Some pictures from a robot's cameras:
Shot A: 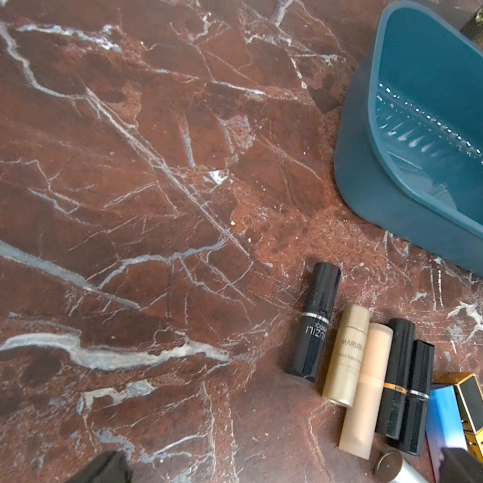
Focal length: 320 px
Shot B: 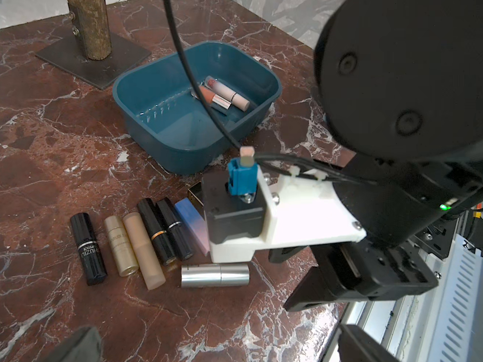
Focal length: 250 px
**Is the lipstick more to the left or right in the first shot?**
right

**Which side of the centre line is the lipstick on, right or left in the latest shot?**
left

